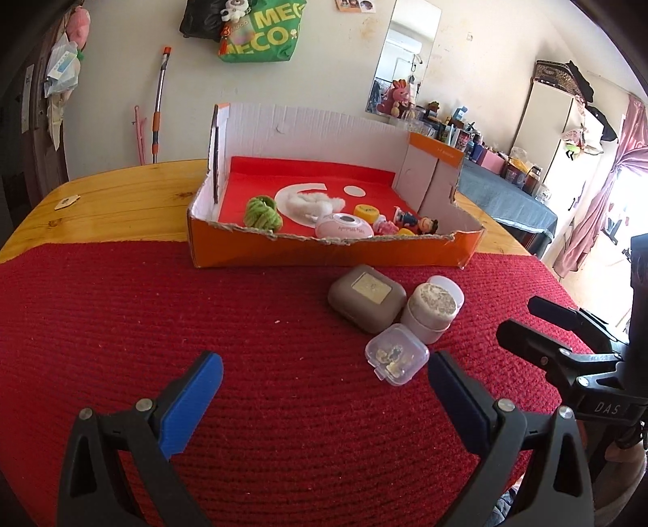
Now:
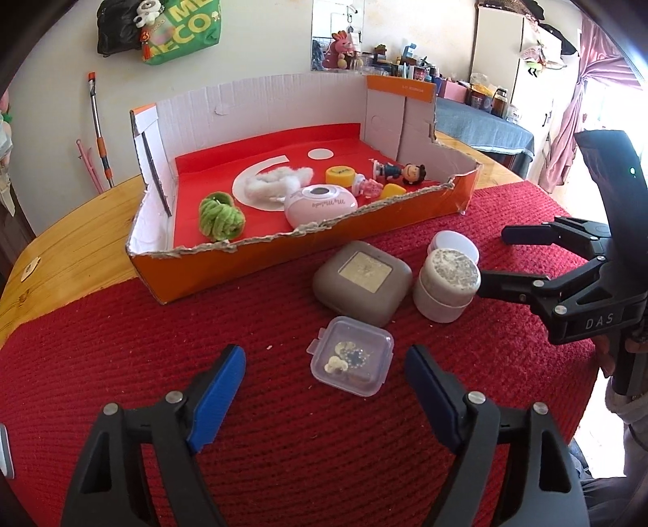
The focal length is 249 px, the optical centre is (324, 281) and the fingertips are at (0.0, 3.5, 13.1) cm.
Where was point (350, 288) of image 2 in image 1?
[357, 297]
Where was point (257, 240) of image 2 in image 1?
[294, 237]
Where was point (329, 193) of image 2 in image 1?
[354, 222]
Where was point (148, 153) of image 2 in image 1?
[216, 144]
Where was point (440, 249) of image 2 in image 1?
[429, 284]
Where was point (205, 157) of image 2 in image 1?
[256, 165]
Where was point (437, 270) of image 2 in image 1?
[422, 296]
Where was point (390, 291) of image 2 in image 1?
[390, 306]
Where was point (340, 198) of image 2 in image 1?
[361, 228]
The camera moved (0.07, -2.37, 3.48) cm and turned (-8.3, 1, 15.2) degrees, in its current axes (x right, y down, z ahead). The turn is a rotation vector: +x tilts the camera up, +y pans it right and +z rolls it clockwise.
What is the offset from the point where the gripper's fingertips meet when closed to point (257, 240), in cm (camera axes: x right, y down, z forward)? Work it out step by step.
Match in image 1: (294, 237)
Lens distortion: small
With the camera's turn undone = (294, 237) rotated by (8.3, -1, -15.2) degrees = (273, 209)
Parallax in y = 209 - 240 = -31 px
Pixels from centre = 209 - 281 = -72 px
Depth = (focal length * move down - pixels from centre * move ahead) / parallax = (249 * (-2.37) - (-72) * 3.48) / (-31) = (-590.13 - (-250.56)) / (-31) = -339.57 / (-31) = 11.0 cm
Right of the camera = (x - centre x) * depth / focal length = (257 - 324) * 11.0 / 249 = -3.0 cm
Down from the camera = (y - centre y) * depth / focal length = (240 - 281) * 11.0 / 249 = -1.8 cm
Offset = (right, down, depth) - fingertips = (-3.0, -1.8, 11.0) - (0.0, 3.5, 13.1) = (-3.0, -5.3, -2.1) cm
Between the fingers? no
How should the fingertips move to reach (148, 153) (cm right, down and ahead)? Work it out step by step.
Match in image 1: (216, 144)
Lens distortion: too large to triangulate
Estimated depth: about 15.1 cm
Right of the camera: about -14.9 cm
Down from the camera: about -10.9 cm
Offset = (right, down, depth) - fingertips = (-14.9, -10.9, 15.1) - (0.0, 3.5, 13.1) = (-14.9, -14.4, 2.0) cm
Between the fingers? no
